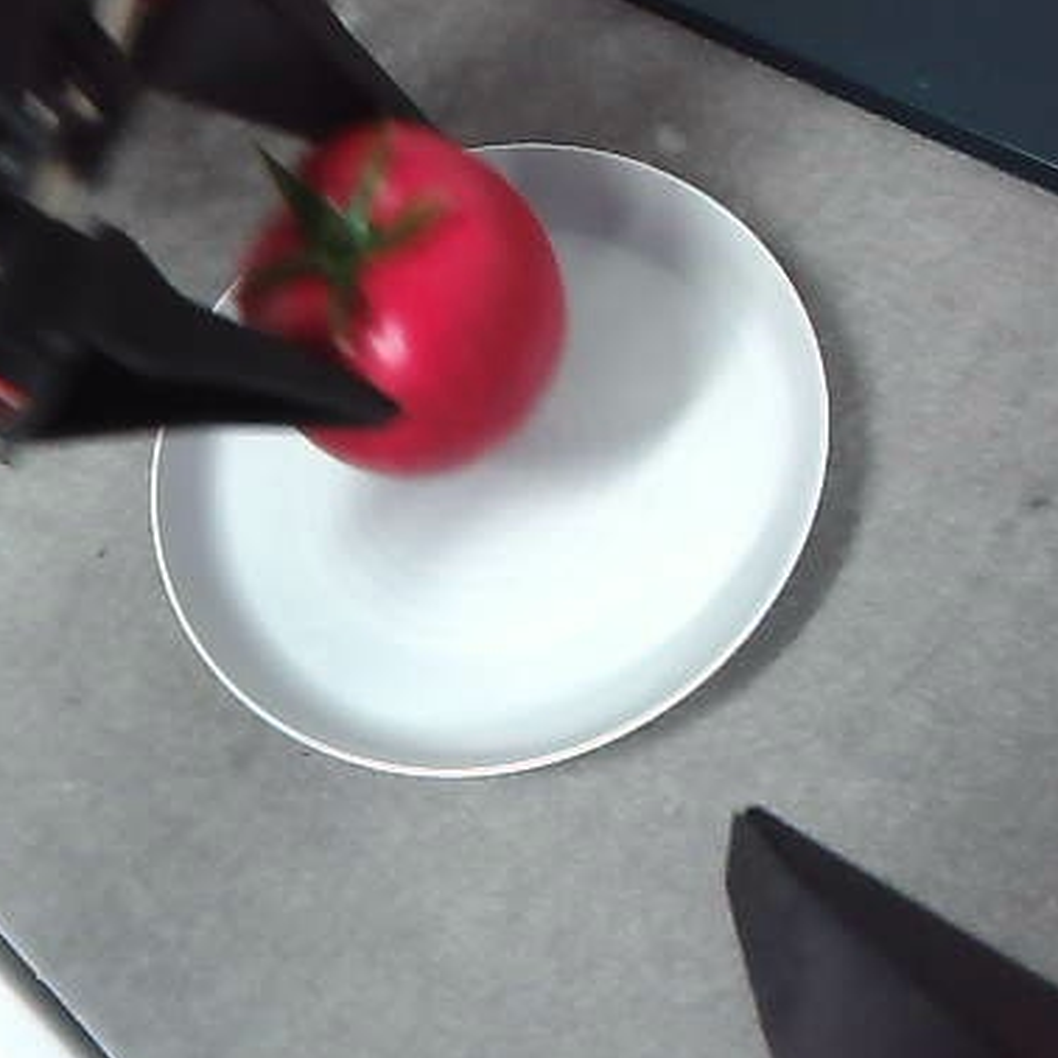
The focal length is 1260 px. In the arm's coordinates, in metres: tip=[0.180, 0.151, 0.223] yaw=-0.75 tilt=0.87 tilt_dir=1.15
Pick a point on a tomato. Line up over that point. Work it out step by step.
Tomato: pixel (412, 303)
Where the gripper would land: (648, 1023)
Gap right in the image ~ -0.025 m
Gap up in the image ~ 0.141 m
Image right, in the arm's axes = (cos(yaw), sin(yaw)) = (cos(-0.75), sin(-0.75)) = (0.732, -0.682)
Image up, in the arm's axes = (-sin(yaw), cos(yaw)) = (0.682, 0.732)
Move = gap right * image right + gap up * image up = -0.025 * (0.732, -0.682) + 0.141 * (0.682, 0.732) = (0.078, 0.120) m
Goal = tip + move = (0.180, 0.151) + (0.078, 0.120) = (0.258, 0.271) m
Length of the move = sqrt(0.078**2 + 0.120**2) = 0.143 m
Already lined up (within 0.02 m)? 0.143 >= 0.02, so no
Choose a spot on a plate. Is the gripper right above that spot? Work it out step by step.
Plate: pixel (664, 586)
Where the gripper would land: (648, 1023)
Gap right in the image ~ 0.015 m
Gap up in the image ~ 0.104 m
Image right, in the arm's axes = (cos(yaw), sin(yaw)) = (cos(-0.75), sin(-0.75)) = (0.732, -0.682)
Image up, in the arm's axes = (-sin(yaw), cos(yaw)) = (0.682, 0.732)
Move = gap right * image right + gap up * image up = 0.015 * (0.732, -0.682) + 0.104 * (0.682, 0.732) = (0.082, 0.066) m
Goal = tip + move = (0.180, 0.151) + (0.082, 0.066) = (0.262, 0.217) m
Length of the move = sqrt(0.082**2 + 0.066**2) = 0.105 m
Lined up (within 0.02 m)? 0.105 >= 0.02, so no
